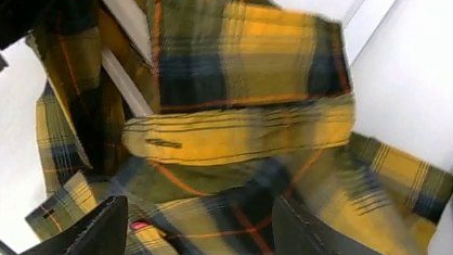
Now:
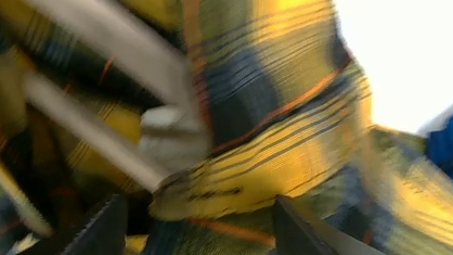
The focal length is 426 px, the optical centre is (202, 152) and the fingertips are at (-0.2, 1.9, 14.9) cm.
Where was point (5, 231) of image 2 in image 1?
[69, 169]
